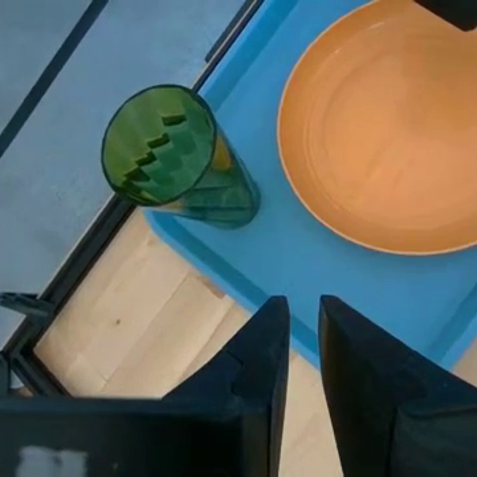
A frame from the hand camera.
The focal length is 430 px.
The lateral correction needed for the tray at pixel <432, 297> is to the right.
Right now, the green cup at pixel <175, 171> is 11.0 inches from the gripper tips.
The lateral shift required before the jaws line up with the plate at pixel <425, 117> is 5.6 inches right.
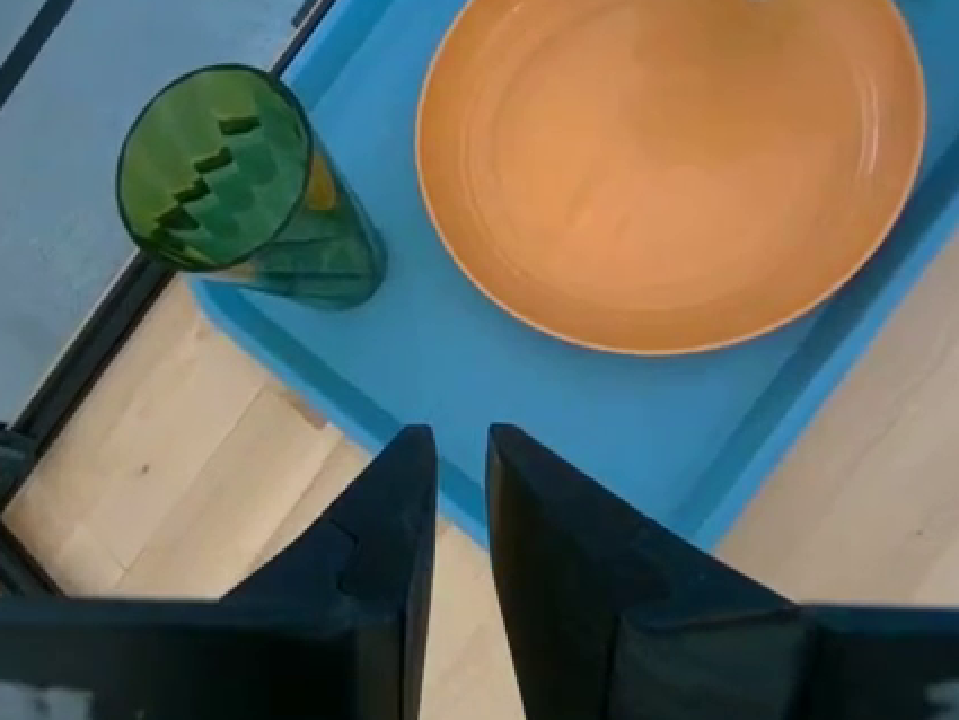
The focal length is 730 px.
The lateral correction needed for the plate at pixel <669, 123> is to the right.
Right now, the tray at pixel <680, 427> is 12.0 inches from the gripper tips.
The lateral shift required before the jaws line up with the green cup at pixel <242, 213> is 3.3 inches left.
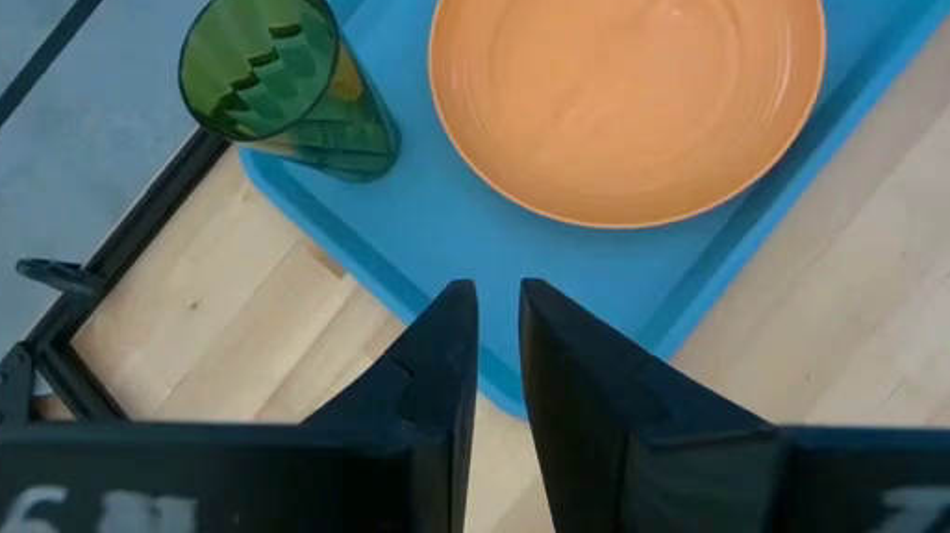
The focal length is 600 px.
The lateral correction needed for the plate at pixel <626, 50> is to the right.
Right now, the green cup at pixel <276, 91> is 11.5 inches from the gripper tips.
